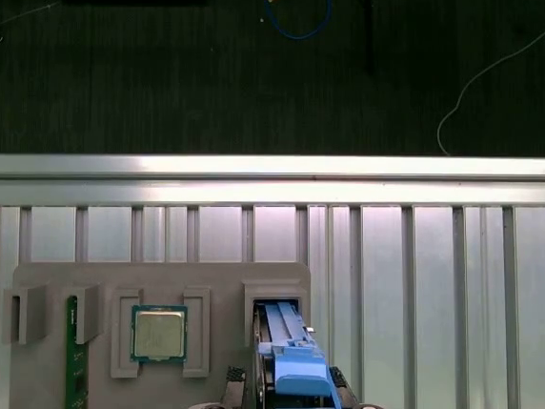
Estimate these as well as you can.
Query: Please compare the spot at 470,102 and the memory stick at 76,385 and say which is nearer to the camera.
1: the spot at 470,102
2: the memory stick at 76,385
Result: 2
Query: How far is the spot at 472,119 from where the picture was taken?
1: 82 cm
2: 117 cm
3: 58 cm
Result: 2
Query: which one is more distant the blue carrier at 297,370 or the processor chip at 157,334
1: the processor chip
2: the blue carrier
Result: 1
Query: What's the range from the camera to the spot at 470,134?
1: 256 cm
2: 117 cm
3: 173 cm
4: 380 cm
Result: 2
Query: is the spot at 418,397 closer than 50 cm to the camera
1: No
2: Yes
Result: 2
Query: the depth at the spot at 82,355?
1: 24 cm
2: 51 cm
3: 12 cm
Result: 1
